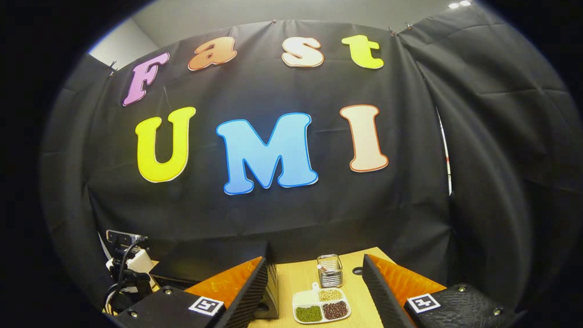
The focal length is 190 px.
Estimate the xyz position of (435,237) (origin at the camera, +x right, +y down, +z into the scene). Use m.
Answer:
(0.655, 0.366, 0.588)

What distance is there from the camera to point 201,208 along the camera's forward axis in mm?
604

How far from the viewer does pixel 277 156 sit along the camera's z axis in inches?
24.52

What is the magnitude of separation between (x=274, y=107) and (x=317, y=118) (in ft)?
0.524

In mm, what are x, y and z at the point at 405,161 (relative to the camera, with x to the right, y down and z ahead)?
(462, -23, 647)

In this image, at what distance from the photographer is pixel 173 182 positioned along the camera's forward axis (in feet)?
1.933

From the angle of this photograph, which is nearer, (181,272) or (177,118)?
(181,272)

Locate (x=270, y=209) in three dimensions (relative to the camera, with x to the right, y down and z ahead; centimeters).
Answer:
(-7.8, 17.9, 62.8)

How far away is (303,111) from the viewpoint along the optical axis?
0.636 meters

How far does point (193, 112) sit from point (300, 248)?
2.350 feet

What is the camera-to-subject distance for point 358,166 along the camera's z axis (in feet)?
2.104

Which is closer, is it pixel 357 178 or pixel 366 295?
pixel 366 295

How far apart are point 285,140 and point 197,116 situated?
1.146ft

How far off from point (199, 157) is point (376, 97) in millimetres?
728

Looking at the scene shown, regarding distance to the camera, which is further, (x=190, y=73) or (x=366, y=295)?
(x=190, y=73)

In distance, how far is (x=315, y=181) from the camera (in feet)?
2.076

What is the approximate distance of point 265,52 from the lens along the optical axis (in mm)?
640

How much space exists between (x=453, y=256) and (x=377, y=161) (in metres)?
0.700

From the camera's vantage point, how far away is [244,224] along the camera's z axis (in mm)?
620

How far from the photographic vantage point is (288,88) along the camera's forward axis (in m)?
0.635

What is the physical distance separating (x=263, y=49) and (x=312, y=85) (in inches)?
11.72
